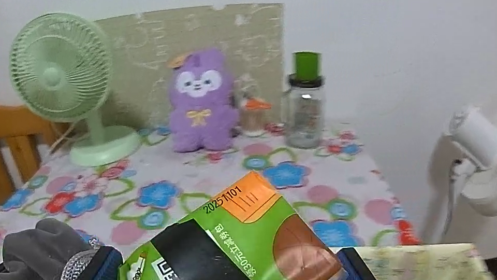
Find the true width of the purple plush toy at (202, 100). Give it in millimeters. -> 129 millimeters.
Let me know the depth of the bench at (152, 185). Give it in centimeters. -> 54.7 centimeters.
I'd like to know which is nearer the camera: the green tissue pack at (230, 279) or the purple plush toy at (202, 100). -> The green tissue pack.
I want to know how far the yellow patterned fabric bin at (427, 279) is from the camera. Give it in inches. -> 9.9 inches.
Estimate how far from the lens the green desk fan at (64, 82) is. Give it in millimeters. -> 496 millimeters.
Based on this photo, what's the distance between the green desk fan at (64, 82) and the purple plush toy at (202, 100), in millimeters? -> 267 millimeters.
